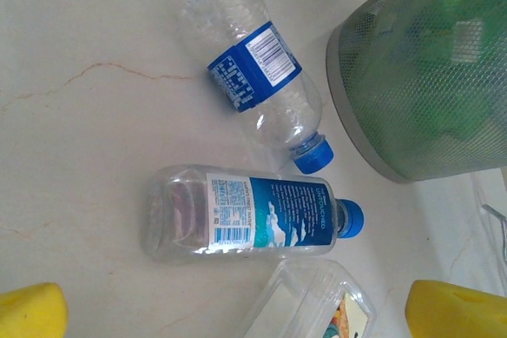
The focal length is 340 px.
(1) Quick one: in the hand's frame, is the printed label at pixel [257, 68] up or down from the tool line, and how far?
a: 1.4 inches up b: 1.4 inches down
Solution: a
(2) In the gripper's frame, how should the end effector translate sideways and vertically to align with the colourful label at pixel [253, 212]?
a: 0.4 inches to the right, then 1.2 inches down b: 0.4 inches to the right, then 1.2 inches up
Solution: a
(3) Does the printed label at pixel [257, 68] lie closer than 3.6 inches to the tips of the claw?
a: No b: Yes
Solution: a
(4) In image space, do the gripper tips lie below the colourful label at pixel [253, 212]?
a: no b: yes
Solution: b
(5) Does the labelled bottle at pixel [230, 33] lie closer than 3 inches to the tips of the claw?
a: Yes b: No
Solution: b
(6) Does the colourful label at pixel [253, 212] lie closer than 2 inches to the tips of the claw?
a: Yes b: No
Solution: b
